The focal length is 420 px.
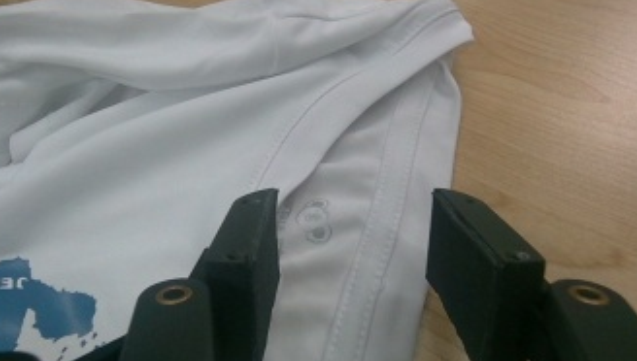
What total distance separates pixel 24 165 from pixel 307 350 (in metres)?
0.12

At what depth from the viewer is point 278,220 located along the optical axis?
115 mm

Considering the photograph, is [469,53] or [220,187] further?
[469,53]

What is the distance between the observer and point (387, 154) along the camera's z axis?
0.424 ft

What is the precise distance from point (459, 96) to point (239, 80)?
0.266 feet

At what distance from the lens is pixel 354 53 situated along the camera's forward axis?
0.17 m

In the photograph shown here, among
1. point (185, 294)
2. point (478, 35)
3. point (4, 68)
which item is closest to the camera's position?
point (185, 294)

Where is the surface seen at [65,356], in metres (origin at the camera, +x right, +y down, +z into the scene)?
(-0.058, 0.040, 0.094)

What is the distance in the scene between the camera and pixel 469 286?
7.5cm

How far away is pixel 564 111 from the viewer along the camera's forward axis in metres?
0.15

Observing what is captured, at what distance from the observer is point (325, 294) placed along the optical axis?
9.7cm

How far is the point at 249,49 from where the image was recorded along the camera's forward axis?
0.16 meters

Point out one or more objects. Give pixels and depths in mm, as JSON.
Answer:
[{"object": "shirt", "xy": [150, 109], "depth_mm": 150}]

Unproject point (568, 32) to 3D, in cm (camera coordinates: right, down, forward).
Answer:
(10.0, -5.9, 16.9)

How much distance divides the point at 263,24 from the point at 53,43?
0.08 m

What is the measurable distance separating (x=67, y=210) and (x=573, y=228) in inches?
5.96

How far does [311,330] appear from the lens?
9.2 cm

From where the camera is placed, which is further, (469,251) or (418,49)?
(418,49)
